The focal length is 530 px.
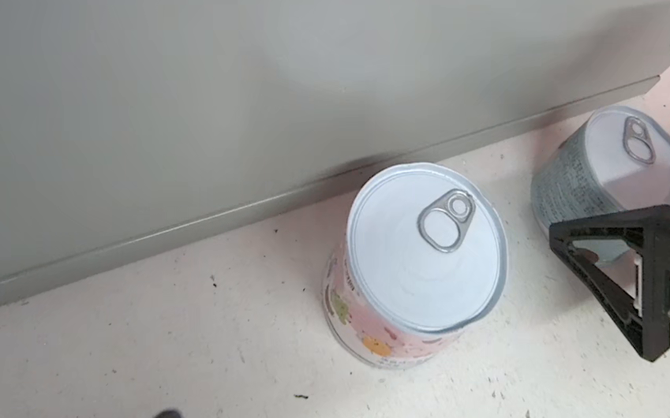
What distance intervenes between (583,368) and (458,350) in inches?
2.99

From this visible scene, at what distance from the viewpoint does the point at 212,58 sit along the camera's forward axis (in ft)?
0.55

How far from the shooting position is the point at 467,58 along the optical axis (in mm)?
227

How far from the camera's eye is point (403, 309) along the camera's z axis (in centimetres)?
21.9

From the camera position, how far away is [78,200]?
21.0cm

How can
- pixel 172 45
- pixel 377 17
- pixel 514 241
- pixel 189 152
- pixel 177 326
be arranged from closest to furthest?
pixel 172 45
pixel 377 17
pixel 189 152
pixel 177 326
pixel 514 241

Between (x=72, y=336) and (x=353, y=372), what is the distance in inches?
4.67

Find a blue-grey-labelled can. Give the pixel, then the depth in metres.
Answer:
(615, 159), 0.275 metres

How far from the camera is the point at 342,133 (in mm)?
244

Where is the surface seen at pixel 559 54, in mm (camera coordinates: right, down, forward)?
(122, -78, 262)

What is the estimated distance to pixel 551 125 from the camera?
1.163 feet

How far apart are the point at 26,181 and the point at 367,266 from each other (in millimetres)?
118

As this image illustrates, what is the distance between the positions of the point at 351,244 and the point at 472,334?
0.10 metres

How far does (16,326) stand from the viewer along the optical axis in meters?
0.25

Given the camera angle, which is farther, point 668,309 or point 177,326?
point 177,326

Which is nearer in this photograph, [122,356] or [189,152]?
[189,152]

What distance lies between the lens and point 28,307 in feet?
0.84

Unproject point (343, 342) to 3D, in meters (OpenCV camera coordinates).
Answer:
(0.007, 0.059, 0.267)
